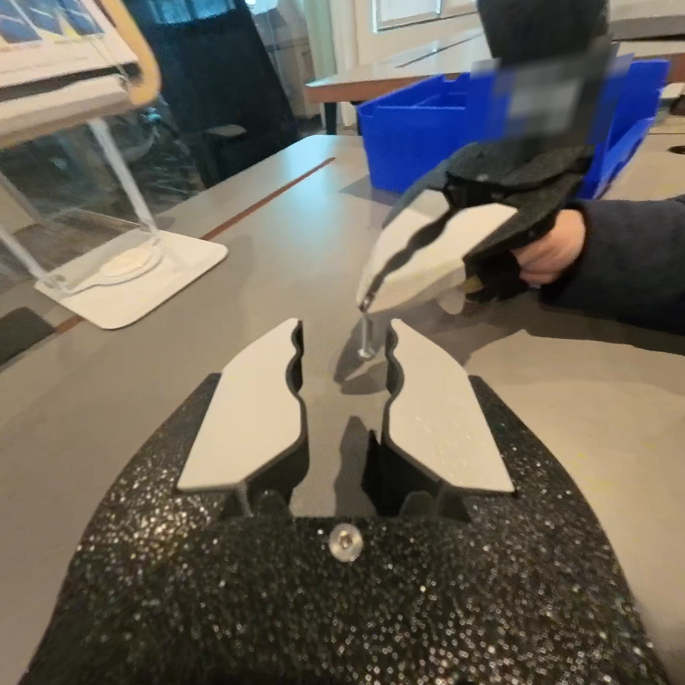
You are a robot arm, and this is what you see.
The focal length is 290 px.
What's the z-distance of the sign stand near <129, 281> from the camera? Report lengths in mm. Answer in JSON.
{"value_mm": 349}
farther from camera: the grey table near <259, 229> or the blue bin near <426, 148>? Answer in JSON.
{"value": "grey table"}
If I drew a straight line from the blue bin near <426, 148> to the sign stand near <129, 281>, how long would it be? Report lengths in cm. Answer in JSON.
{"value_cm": 39.7}
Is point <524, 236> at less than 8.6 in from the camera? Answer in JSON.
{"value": true}
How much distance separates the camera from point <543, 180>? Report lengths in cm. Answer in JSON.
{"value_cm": 14.7}
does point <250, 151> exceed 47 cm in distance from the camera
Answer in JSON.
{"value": true}
